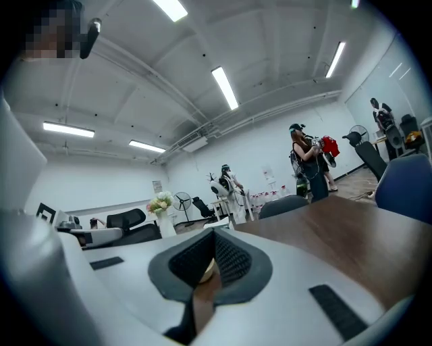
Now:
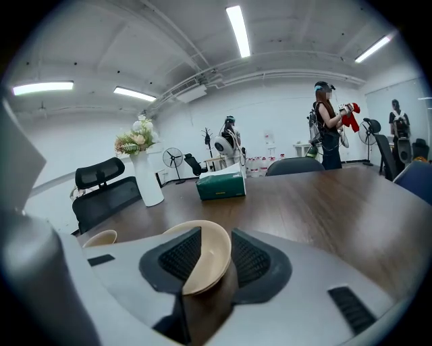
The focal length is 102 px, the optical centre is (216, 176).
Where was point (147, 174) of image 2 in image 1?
[168, 227]
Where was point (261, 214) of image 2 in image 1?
hidden
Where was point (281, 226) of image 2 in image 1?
hidden
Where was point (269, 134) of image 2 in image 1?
[267, 170]
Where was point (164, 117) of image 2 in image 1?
[172, 165]
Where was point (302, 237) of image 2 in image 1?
hidden
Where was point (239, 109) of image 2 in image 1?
[236, 152]
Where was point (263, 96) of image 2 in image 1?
[256, 138]
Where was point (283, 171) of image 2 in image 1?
[271, 212]
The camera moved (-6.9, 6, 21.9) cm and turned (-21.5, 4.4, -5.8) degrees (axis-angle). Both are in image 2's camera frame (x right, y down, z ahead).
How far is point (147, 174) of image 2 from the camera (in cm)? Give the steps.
Match in image 1: (168, 227)
Lens distortion: too large to triangulate
Depth ≈ 37.4 cm
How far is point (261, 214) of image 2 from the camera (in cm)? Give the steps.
Match in image 1: hidden, so can't triangulate
Depth ≈ 21.7 cm
